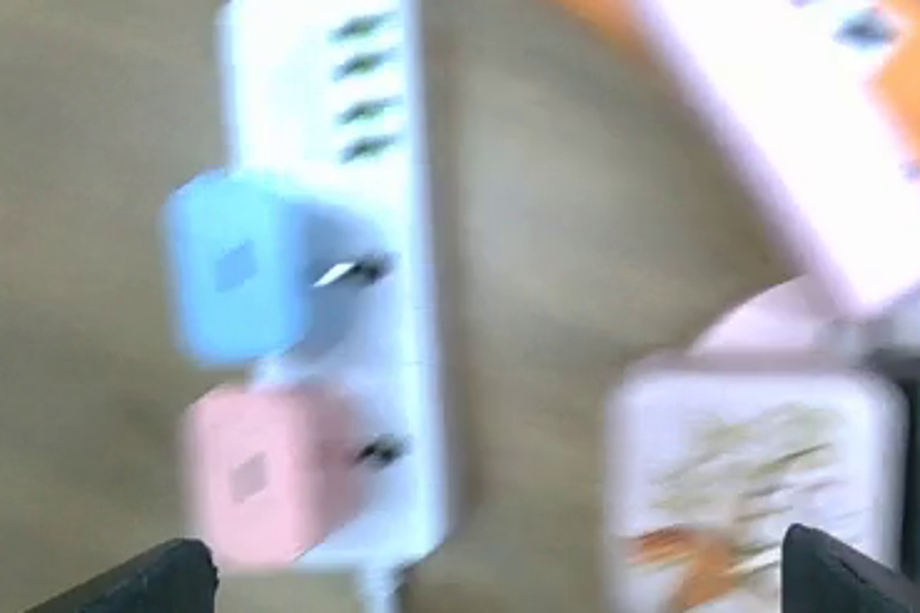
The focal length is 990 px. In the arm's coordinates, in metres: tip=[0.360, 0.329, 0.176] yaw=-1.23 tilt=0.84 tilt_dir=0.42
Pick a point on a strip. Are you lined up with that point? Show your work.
Strip: pixel (350, 200)
Spot straight below the gripper: (558, 477)
Offset right in the picture ≈ -0.051 m
Offset up in the picture ≈ 0.077 m
Picture right, in the arm's axes = (cos(yaw), sin(yaw)) = (cos(-1.23), sin(-1.23)) = (0.334, -0.942)
Picture up, in the arm's axes = (-sin(yaw), cos(yaw)) = (0.942, 0.334)
Move = offset right × picture right + offset up × picture up = -0.051 × (0.334, -0.942) + 0.077 × (0.942, 0.334) = (0.056, 0.074) m
New position = tip + move = (0.360, 0.329) + (0.056, 0.074) = (0.416, 0.403) m
Distance to move = √(0.056² + 0.074²) = 0.093 m
Lined up (within 0.02 m)? 0.093 ≥ 0.02, so no
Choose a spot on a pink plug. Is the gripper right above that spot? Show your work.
Pink plug: pixel (258, 474)
Spot straight below the gripper: (558, 477)
Offset right in the picture ≈ -0.064 m
Offset up in the picture ≈ 0.007 m
Picture right, in the arm's axes = (cos(yaw), sin(yaw)) = (cos(-1.23), sin(-1.23)) = (0.334, -0.942)
Picture up, in the arm's axes = (-sin(yaw), cos(yaw)) = (0.942, 0.334)
Move = offset right × picture right + offset up × picture up = -0.064 × (0.334, -0.942) + 0.007 × (0.942, 0.334) = (-0.015, 0.063) m
New position = tip + move = (0.360, 0.329) + (-0.015, 0.063) = (0.345, 0.392) m
Distance to move = √((-0.015)² + 0.063²) = 0.065 m
Lined up (within 0.02 m)? 0.065 ≥ 0.02, so no
